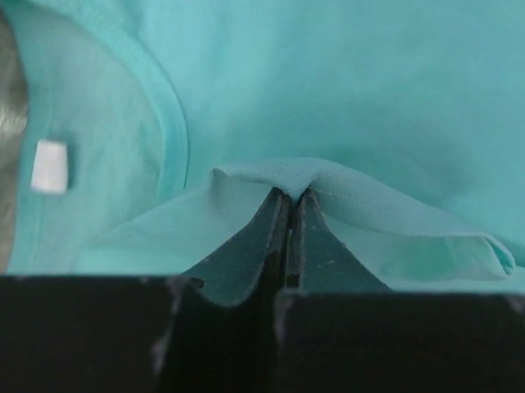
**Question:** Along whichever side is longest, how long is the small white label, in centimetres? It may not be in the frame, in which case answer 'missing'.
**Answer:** 2.7 cm.

